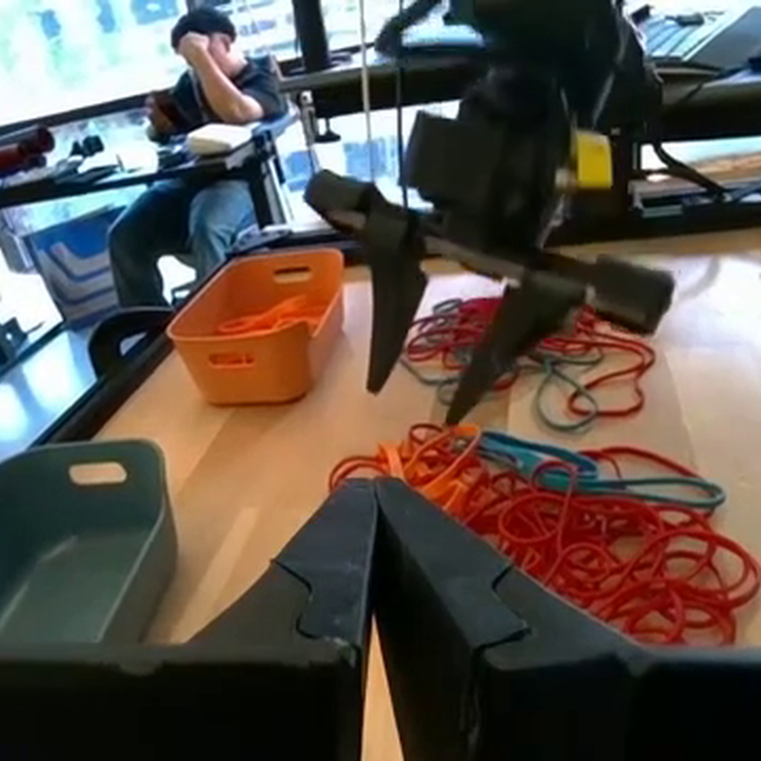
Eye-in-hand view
**In the frame, is the yellow tag at 590,144 to the right or to the left of the slate blue basket at 41,569? Return JSON.**
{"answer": "right"}

**Would 0.1 m of travel straight ahead put the fingertips short of the yellow tag at 590,144? Return JSON.**
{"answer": true}

**If the gripper were moved 0.1 m forward, would its fingertips stop short of the slate blue basket at 41,569? Return JSON.**
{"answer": true}

**which way does the slate blue basket at 41,569 move in the image to get to the yellow tag at 590,144, up or down? Return JSON.**
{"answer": "up"}

